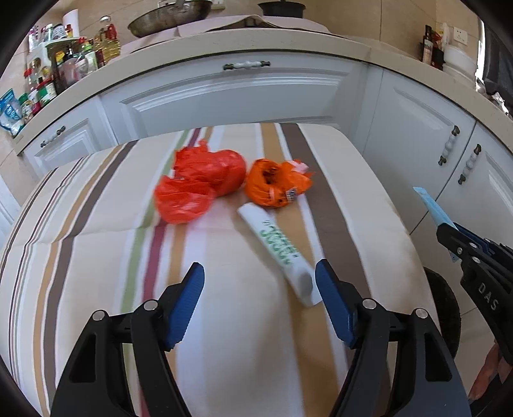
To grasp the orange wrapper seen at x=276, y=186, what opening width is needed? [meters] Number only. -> 0.037
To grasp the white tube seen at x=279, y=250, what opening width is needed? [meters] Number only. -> 0.017
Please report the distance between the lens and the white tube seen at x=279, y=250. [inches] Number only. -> 5.2
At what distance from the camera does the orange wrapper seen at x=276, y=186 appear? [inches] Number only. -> 6.2
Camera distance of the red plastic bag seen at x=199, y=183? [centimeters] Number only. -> 14.7
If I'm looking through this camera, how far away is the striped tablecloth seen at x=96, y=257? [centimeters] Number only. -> 14.0
